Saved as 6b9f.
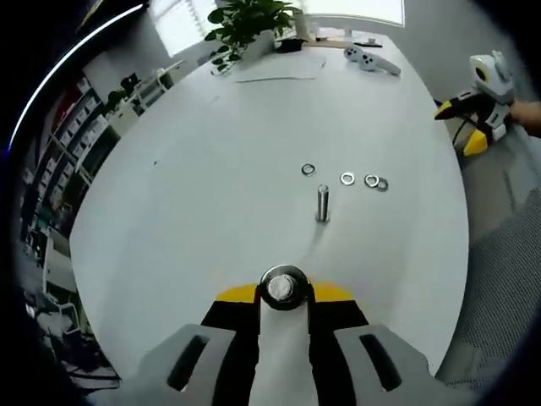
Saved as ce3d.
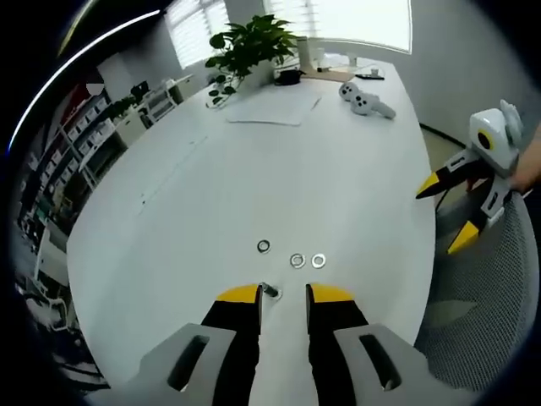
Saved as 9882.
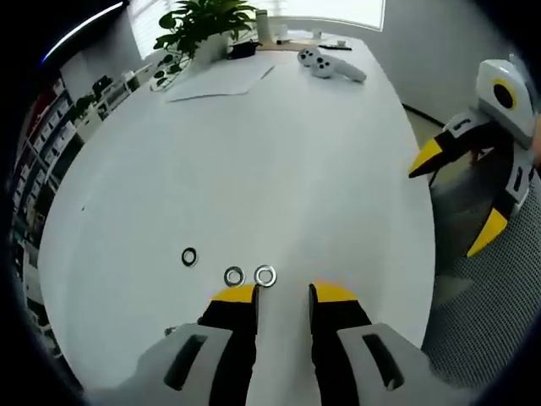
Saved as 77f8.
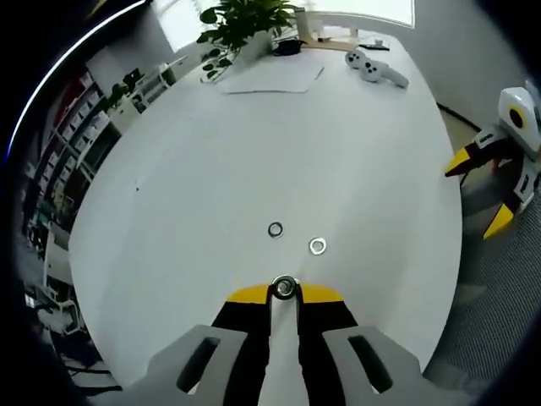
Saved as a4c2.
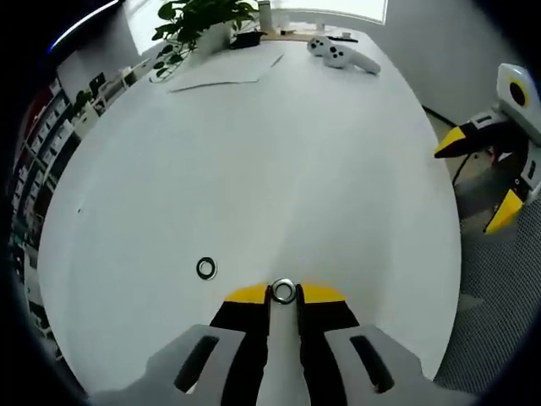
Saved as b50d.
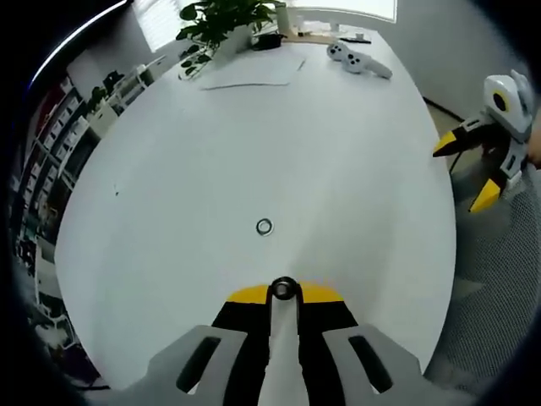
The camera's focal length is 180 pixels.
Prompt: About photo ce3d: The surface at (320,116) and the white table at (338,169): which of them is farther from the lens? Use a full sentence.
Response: Given the surface at (320,116) and the white table at (338,169), the farther one from the lens is the surface at (320,116).

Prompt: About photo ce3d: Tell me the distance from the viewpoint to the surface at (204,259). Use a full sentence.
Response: Measured from the camera, the surface at (204,259) is 9.7 inches away.

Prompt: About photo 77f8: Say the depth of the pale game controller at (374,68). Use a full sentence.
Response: The distance from the camera to the pale game controller at (374,68) comes out to 11.7 inches.

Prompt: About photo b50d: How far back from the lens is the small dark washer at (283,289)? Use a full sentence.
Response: In camera coordinates, the small dark washer at (283,289) has a depth of 4.8 inches.

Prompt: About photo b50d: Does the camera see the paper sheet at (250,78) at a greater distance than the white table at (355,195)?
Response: yes

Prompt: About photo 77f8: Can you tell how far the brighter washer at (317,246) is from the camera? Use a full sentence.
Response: The z-distance from the camera to the brighter washer at (317,246) is 7.5 inches.

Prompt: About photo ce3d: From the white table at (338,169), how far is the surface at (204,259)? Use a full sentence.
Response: Measured point to point, the white table at (338,169) and the surface at (204,259) are 10.7 inches apart.

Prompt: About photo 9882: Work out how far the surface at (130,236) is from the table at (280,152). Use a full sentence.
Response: The distance of the surface at (130,236) from the table at (280,152) is about 8.8 inches.

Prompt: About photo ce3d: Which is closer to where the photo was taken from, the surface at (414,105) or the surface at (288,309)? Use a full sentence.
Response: Of the two, the surface at (414,105) and the surface at (288,309), the one nearest the camera is the surface at (288,309).

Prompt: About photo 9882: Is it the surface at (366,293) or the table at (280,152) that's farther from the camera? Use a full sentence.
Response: Of the surface at (366,293) and the table at (280,152), the more remote from the camera is the table at (280,152).

